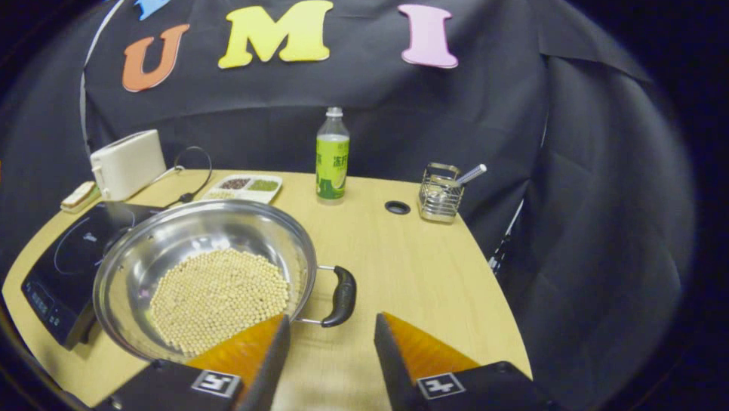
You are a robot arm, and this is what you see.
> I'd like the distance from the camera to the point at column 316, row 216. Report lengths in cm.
~45.3 cm
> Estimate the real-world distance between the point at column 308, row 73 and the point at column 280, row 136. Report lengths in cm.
~23.8 cm
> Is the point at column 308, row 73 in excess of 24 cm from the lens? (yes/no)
yes
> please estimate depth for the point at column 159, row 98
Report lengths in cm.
~53.3 cm
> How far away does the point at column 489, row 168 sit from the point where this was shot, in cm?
~76.0 cm
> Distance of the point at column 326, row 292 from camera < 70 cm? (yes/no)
yes
